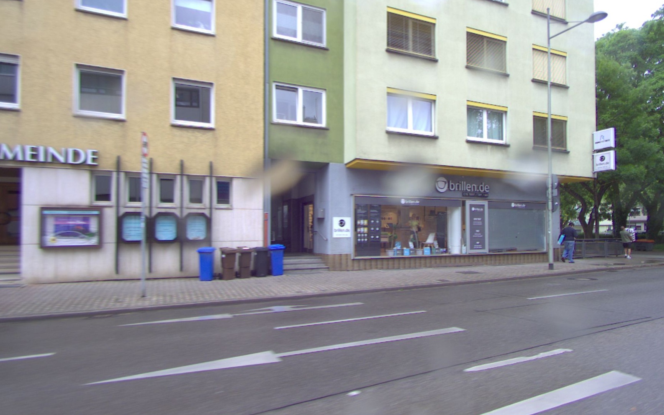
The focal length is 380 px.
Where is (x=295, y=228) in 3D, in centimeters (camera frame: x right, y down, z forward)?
(-174, 93, 1773)

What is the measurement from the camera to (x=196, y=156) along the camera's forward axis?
39.4ft

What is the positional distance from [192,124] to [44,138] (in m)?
3.85

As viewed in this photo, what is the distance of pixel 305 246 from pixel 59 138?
9473 millimetres

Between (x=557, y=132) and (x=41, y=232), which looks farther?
(x=557, y=132)

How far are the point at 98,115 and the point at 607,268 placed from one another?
1814 centimetres

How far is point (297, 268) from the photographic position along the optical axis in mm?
13161

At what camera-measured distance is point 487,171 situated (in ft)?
52.4

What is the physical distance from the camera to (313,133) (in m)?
13.6

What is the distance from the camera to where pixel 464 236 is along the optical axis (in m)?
15.8

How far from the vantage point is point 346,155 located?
1358cm

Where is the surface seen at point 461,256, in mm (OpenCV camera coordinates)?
(5475, 1970, 15812)

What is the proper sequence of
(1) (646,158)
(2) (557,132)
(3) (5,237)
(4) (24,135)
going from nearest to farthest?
1. (4) (24,135)
2. (3) (5,237)
3. (2) (557,132)
4. (1) (646,158)

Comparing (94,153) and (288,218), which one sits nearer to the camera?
(94,153)

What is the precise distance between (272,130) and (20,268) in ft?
26.2

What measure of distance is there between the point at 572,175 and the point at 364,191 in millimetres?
10384

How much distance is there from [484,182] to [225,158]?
427 inches

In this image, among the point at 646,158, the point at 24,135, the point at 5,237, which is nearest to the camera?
the point at 24,135

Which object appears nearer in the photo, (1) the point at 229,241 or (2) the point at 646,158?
(1) the point at 229,241

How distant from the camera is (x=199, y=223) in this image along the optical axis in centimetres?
1195

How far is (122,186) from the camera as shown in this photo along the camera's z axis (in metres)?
11.5

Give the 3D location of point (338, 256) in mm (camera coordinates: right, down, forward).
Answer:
(239, 1701, 13714)

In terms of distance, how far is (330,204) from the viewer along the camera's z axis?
13.7m
